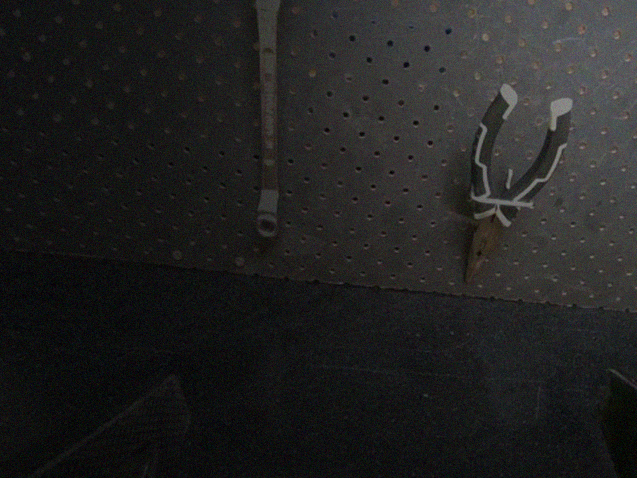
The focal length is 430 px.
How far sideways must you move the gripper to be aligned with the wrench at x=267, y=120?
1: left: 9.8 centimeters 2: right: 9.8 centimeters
1
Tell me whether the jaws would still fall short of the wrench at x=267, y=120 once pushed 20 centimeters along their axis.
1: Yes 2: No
1
